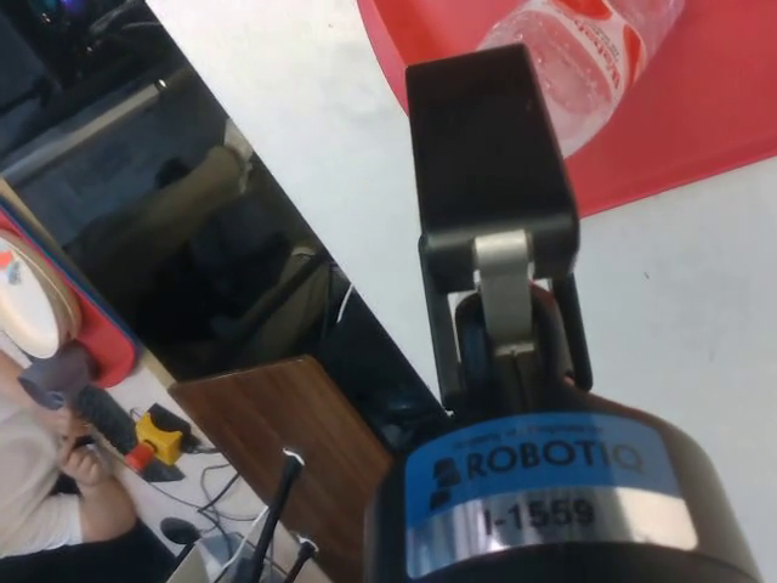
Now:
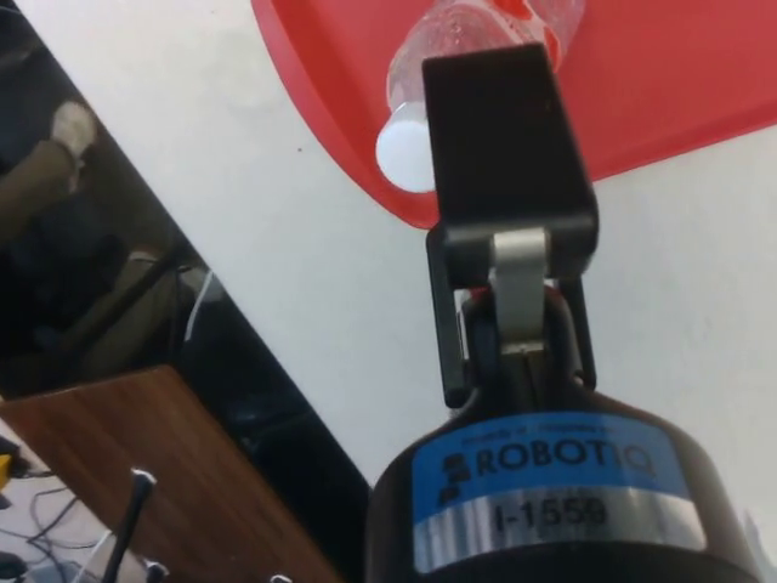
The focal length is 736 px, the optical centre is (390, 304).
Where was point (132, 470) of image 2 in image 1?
[284, 451]
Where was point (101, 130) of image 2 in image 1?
hidden
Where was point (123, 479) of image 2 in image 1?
[276, 458]
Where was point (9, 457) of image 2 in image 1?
[180, 433]
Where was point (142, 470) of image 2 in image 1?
[292, 452]
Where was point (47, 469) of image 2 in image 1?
[213, 446]
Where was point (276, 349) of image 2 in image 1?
[401, 343]
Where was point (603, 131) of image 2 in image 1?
[719, 122]
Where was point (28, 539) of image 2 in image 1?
[199, 509]
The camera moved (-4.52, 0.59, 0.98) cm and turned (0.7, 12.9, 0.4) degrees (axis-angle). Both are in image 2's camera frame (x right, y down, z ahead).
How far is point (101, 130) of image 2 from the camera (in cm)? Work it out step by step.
In image 1: hidden, so can't triangulate
Depth ≈ 167.6 cm
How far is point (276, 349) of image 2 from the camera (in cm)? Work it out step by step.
In image 1: (401, 343)
Lens distortion: small
With the camera's turn undone = (401, 343) rotated by (-0.7, -12.9, -0.4) degrees = (233, 354)
Shift in x = 233 - 276 = -43 px
Pixels from centre = 233 - 390 = -157 px
Depth = (focal length * move right - pixels from centre * move ahead) / shift = (736 * (-4.52) - (-157) * 0.98) / (-43) = (-3326.72 - (-153.86)) / (-43) = -3172.86 / (-43) = 73.8 cm
